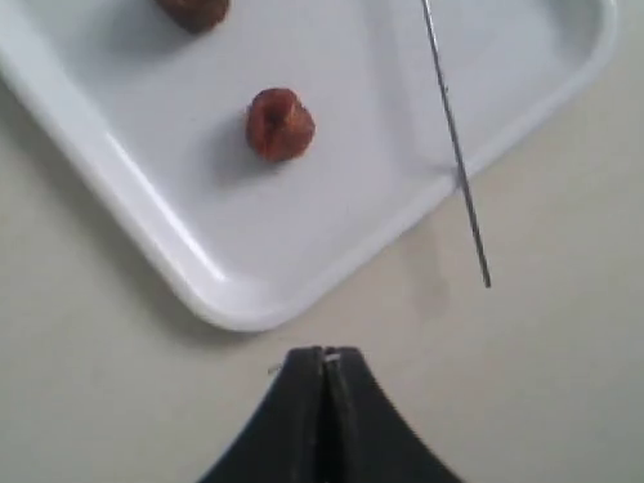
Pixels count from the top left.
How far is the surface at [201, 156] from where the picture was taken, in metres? 0.23 m
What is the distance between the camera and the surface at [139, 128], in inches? 9 in
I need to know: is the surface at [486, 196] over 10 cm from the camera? Yes
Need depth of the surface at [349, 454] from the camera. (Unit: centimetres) 8 cm
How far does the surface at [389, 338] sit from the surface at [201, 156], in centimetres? 10 cm
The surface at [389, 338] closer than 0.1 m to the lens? No
